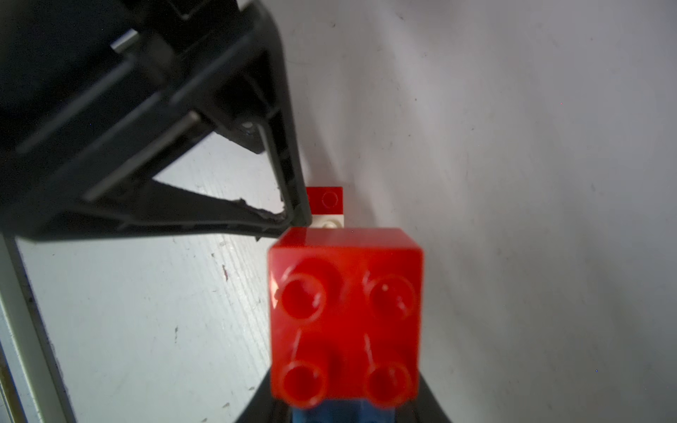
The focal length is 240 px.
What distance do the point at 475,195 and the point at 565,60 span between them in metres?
0.110

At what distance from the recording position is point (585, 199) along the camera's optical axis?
160 millimetres

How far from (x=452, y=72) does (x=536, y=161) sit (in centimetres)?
8.0

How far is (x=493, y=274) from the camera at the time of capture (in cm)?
15.7

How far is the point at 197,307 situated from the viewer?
154 mm

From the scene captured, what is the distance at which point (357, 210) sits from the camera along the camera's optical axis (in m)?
0.156

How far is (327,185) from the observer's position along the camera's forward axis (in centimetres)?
15.6

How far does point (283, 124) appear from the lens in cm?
6.9

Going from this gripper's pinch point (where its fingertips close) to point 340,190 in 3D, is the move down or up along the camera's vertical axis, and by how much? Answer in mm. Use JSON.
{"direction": "up", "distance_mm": 62}

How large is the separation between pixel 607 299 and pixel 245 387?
24.5 centimetres

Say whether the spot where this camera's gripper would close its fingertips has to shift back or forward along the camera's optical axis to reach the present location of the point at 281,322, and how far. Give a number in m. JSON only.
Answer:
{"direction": "back", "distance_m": 0.039}

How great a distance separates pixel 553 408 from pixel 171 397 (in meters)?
0.248

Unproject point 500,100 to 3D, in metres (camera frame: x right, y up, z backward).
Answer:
(0.110, 0.069, -0.160)

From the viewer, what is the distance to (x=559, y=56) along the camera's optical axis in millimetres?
164

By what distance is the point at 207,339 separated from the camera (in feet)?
0.505

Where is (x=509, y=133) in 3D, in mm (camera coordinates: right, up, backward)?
(116, 49, -160)

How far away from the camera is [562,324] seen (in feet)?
0.514

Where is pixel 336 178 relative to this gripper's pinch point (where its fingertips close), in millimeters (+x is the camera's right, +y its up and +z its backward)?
(-2, 71, -61)

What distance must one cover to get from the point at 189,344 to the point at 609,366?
276mm

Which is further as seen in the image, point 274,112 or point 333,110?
point 333,110

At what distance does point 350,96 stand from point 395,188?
2.53 inches

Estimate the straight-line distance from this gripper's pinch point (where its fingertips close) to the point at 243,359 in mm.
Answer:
94

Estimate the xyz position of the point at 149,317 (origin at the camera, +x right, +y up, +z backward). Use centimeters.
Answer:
(-12.2, -6.4, -15.3)

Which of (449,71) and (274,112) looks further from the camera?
(449,71)

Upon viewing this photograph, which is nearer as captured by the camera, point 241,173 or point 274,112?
point 274,112
